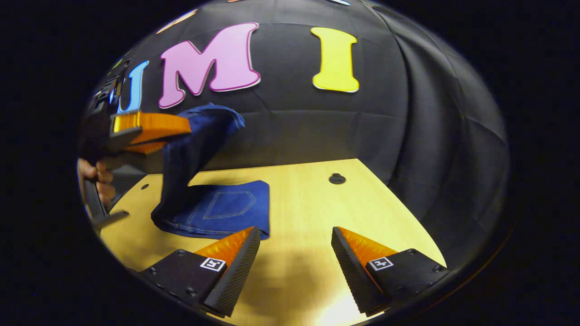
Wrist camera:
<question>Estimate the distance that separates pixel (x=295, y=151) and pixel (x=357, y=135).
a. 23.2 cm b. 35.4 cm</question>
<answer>a</answer>
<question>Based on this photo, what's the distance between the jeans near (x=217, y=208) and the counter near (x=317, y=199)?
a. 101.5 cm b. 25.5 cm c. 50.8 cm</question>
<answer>b</answer>
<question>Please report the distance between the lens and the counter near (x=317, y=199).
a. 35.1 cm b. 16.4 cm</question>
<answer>a</answer>
